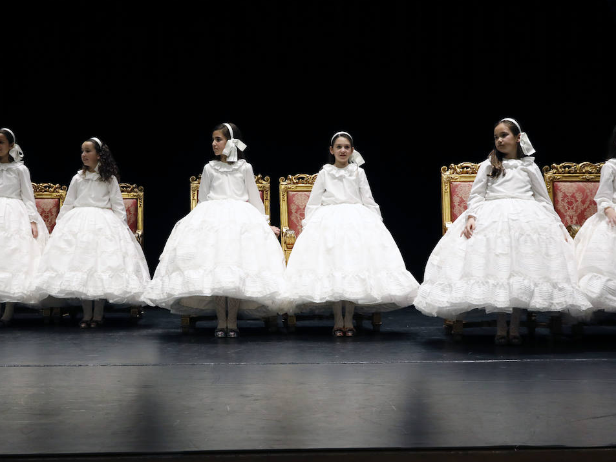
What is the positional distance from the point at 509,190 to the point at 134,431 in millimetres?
2869

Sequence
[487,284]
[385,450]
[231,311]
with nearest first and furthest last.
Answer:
[385,450] < [487,284] < [231,311]

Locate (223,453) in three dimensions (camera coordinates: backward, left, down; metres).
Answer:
(-1.89, 0.23, 0.60)

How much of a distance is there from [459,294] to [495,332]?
1.04 m

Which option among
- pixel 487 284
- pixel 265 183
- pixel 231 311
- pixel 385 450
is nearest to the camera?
pixel 385 450

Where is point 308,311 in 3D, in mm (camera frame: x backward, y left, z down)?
(-4853, -1, 555)

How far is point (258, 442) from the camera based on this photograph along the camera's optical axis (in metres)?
1.99

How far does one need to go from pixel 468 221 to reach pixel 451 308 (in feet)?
1.87

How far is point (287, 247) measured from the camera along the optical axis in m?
5.23

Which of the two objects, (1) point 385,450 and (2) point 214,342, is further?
(2) point 214,342

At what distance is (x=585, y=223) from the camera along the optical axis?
14.5 feet

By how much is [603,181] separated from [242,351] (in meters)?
2.45

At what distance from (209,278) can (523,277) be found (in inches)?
72.7

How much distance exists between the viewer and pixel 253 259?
4.44 m

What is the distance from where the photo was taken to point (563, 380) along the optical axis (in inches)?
115

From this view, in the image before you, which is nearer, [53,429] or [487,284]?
[53,429]

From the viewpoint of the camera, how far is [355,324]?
16.8 feet

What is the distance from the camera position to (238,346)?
4.13m

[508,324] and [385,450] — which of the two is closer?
[385,450]

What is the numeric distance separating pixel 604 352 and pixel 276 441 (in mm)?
2430

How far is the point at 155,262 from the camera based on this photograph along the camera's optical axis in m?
6.57

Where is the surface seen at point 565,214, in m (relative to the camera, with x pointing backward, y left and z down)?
(-5.10, -1.89, -0.12)

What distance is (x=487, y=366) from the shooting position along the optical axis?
3.33 metres
